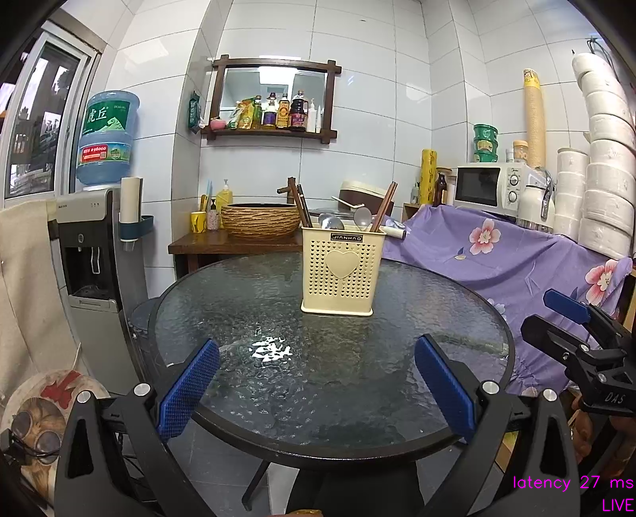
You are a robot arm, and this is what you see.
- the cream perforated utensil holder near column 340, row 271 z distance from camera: 420mm
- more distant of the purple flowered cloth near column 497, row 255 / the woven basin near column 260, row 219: The woven basin
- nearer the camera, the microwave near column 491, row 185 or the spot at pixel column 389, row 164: The microwave near column 491, row 185
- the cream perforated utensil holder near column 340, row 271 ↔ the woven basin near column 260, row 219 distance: 642mm
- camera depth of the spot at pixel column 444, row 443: 177mm
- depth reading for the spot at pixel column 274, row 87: 1156mm
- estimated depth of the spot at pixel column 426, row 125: 1371mm
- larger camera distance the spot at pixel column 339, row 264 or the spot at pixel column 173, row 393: The spot at pixel column 339, row 264
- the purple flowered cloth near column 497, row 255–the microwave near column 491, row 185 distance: 379mm
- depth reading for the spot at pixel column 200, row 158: 1196mm
